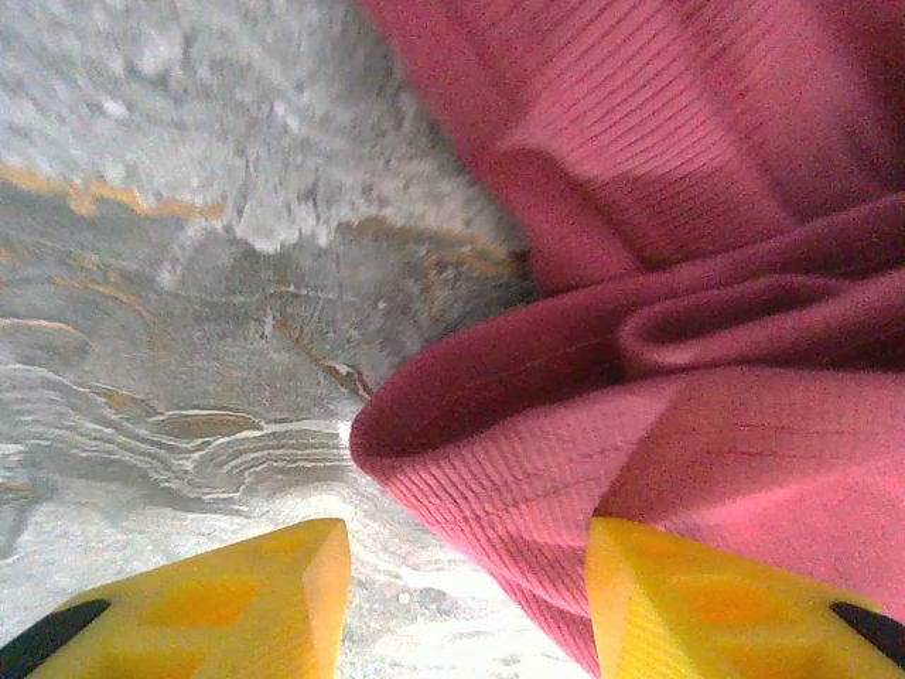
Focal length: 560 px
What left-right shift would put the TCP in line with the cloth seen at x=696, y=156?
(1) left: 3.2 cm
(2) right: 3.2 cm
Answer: 2
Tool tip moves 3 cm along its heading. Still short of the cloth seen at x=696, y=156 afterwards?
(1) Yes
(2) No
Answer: 2
